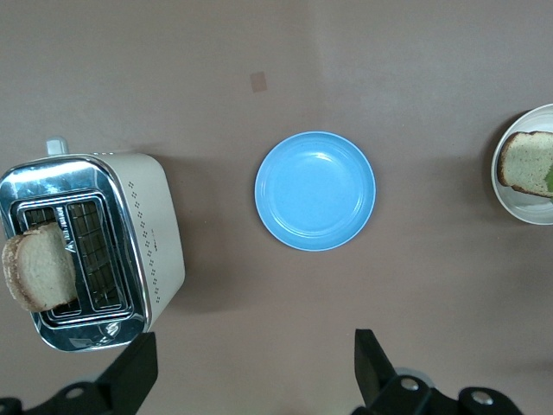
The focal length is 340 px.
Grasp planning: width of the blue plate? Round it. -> 0.20 metres
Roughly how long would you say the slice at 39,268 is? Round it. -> 0.10 metres
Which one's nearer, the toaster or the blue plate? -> the toaster
